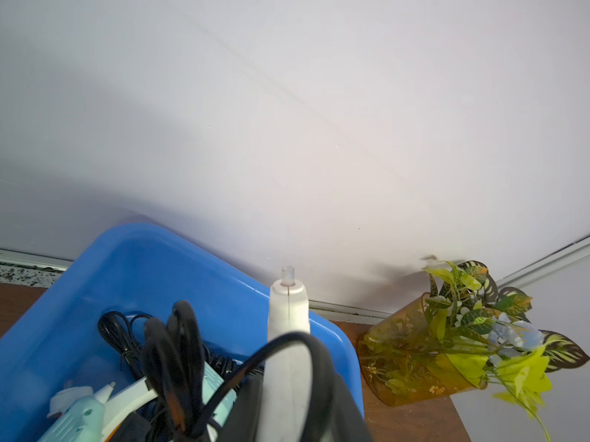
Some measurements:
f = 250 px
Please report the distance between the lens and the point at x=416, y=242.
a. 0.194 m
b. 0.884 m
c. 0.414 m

c. 0.414 m

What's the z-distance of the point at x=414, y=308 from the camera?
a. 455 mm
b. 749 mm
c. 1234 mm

a. 455 mm

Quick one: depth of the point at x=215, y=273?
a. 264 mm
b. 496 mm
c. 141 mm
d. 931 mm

a. 264 mm

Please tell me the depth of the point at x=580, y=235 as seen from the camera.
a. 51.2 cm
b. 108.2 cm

a. 51.2 cm

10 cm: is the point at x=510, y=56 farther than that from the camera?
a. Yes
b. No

a. Yes

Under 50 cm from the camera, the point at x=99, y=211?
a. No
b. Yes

b. Yes

